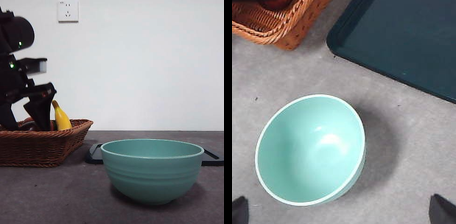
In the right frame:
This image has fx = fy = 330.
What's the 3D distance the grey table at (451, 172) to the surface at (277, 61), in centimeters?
28.3 cm
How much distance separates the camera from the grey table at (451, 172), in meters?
0.334 m
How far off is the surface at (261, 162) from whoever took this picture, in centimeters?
34.7 cm
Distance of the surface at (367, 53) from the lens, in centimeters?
43.1 cm
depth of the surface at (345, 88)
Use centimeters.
42.2 cm
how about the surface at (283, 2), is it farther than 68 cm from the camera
no
